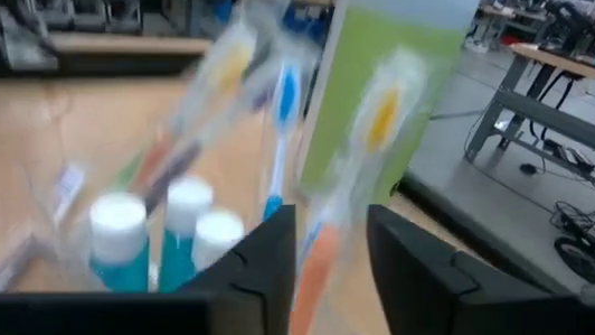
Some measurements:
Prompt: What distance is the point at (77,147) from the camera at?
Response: 34.5 centimetres

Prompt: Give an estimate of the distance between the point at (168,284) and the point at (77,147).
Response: 23.3 centimetres

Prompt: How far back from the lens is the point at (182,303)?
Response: 3.5 centimetres

